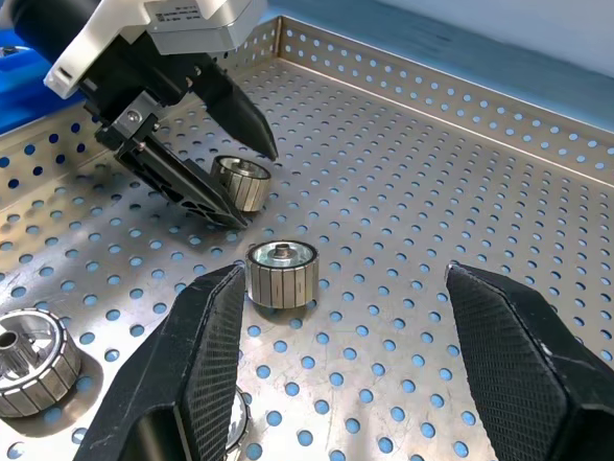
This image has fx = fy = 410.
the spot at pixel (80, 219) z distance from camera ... 23 centimeters
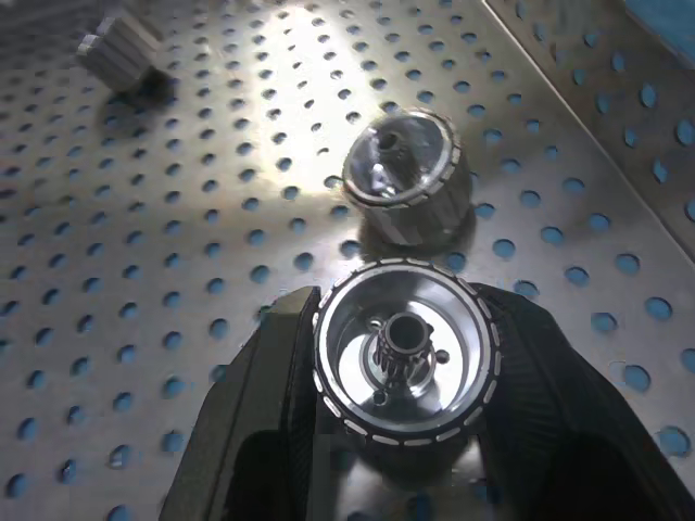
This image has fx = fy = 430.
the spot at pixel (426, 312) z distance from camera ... 9 centimeters
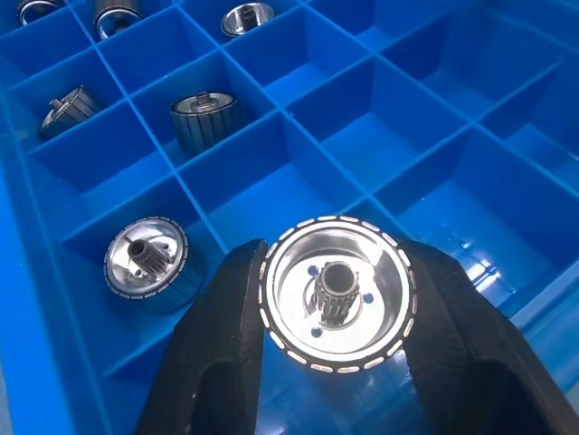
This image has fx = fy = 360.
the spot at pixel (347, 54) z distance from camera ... 18 centimeters
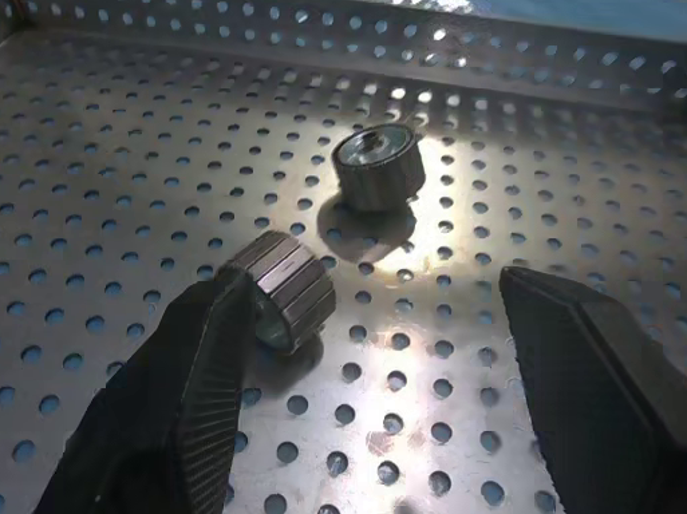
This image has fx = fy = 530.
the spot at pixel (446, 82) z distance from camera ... 29 centimeters
